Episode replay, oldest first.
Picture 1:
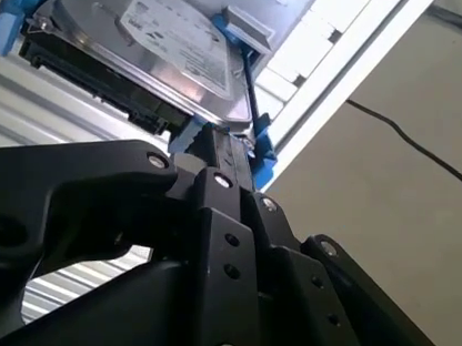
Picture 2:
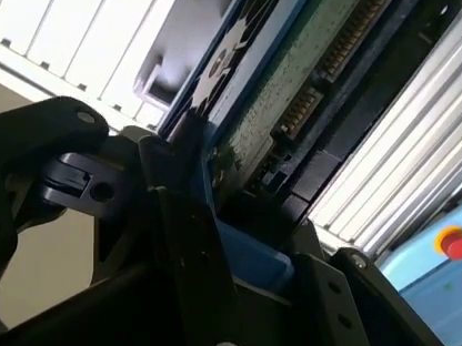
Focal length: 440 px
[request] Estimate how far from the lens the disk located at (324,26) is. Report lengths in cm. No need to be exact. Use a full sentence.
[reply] From the look of it, the disk located at (324,26) is 12 centimetres from the camera.
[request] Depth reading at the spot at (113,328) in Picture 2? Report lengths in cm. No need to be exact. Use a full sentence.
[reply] Seen from the camera, the spot at (113,328) in Picture 2 lies at a depth of 7 centimetres.
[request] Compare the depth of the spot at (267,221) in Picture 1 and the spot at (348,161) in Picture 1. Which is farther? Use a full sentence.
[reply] Of the spot at (267,221) in Picture 1 and the spot at (348,161) in Picture 1, the more distant from the viewpoint is the spot at (348,161) in Picture 1.
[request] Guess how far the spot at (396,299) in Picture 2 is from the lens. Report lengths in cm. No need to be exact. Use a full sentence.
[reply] The spot at (396,299) in Picture 2 lies at roughly 12 centimetres from the camera.
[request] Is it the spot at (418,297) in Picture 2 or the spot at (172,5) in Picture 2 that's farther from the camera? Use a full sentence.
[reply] Between the spot at (418,297) in Picture 2 and the spot at (172,5) in Picture 2, the more distant from the lens is the spot at (418,297) in Picture 2.
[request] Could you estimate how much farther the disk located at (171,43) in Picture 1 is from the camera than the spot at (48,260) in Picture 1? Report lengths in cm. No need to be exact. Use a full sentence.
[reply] The distance from the camera to the disk located at (171,43) in Picture 1 exceeds that to the spot at (48,260) in Picture 1 by 11 centimetres.
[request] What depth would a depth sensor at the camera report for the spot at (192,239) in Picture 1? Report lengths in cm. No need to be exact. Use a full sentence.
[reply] The distance from the camera to the spot at (192,239) in Picture 1 is 10 centimetres.
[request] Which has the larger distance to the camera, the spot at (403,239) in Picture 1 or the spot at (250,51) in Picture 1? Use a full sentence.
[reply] Depth comparison of the spot at (403,239) in Picture 1 and the spot at (250,51) in Picture 1: the farther is the spot at (403,239) in Picture 1.
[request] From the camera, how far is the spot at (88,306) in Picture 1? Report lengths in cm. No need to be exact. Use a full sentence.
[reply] The range from the camera to the spot at (88,306) in Picture 1 is 7 centimetres.
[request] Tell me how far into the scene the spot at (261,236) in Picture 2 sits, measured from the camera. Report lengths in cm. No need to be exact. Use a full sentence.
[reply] The estimated depth of the spot at (261,236) in Picture 2 from the camera is 12 centimetres.
